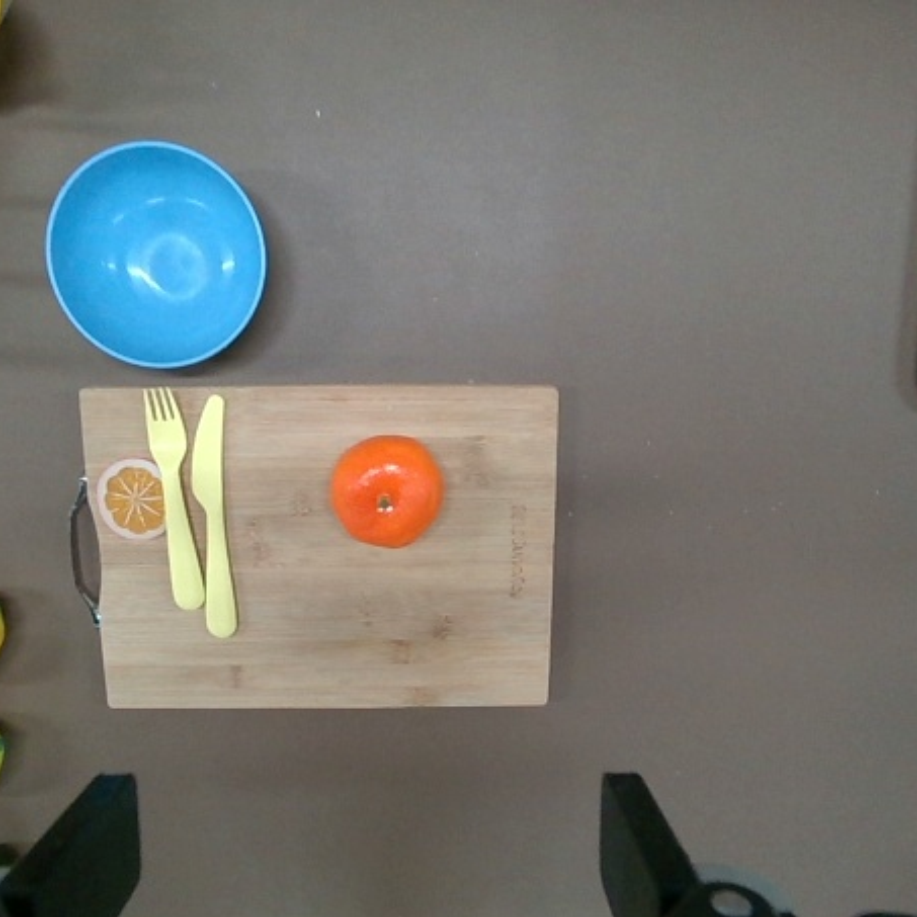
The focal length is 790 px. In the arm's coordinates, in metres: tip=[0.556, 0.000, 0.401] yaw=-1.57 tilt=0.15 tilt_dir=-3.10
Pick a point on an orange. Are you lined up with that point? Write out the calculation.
Orange: at (385, 486)
Where the gripper would land: (401, 470)
Error right in the picture ≈ -0.011 m
Error up in the picture ≈ -0.010 m
Picture right, in the arm's axes = (cos(yaw), sin(yaw)) = (cos(-1.57), sin(-1.57)) = (0.001, -1.000)
Picture up, in the arm's axes = (-sin(yaw), cos(yaw)) = (1.000, 0.001)
Move = error right · picture right + error up · picture up = -0.011 · (0.001, -1.000) + (-0.010) · (1.000, 0.001) = (-0.010, 0.011) m
New position = tip + move = (0.556, 0.000) + (-0.010, 0.011) = (0.546, 0.011) m
Length of the move = √((-0.010)² + 0.011²) = 0.015 m
Lined up (within 0.02 m)? 0.015 < 0.02, so yes
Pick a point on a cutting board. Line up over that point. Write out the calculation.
Cutting board: at (430, 622)
Where the gripper would land: (401, 470)
Error right in the picture ≈ 0.016 m
Error up in the picture ≈ -0.123 m
Picture right, in the arm's axes = (cos(yaw), sin(yaw)) = (cos(-1.57), sin(-1.57)) = (0.001, -1.000)
Picture up, in the arm's axes = (-sin(yaw), cos(yaw)) = (1.000, 0.001)
Move = error right · picture right + error up · picture up = 0.016 · (0.001, -1.000) + (-0.123) · (1.000, 0.001) = (-0.123, -0.016) m
New position = tip + move = (0.556, 0.000) + (-0.123, -0.016) = (0.433, -0.016) m
Length of the move = √((-0.123)² + (-0.016)²) = 0.124 m
Lined up to begin with (within 0.02 m)? 0.124 ≥ 0.02, so no
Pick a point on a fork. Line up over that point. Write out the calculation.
Fork: at (164, 424)
Where the gripper would land: (401, 470)
Error right in the picture ≈ -0.162 m
Error up in the picture ≈ 0.025 m
Picture right, in the arm's axes = (cos(yaw), sin(yaw)) = (cos(-1.57), sin(-1.57)) = (0.001, -1.000)
Picture up, in the arm's axes = (-sin(yaw), cos(yaw)) = (1.000, 0.001)
Move = error right · picture right + error up · picture up = -0.162 · (0.001, -1.000) + 0.025 · (1.000, 0.001) = (0.025, 0.162) m
New position = tip + move = (0.556, 0.000) + (0.025, 0.162) = (0.581, 0.162) m
Length of the move = √(0.025² + 0.162²) = 0.164 m
Lined up to begin with (within 0.02 m)? 0.164 ≥ 0.02, so no
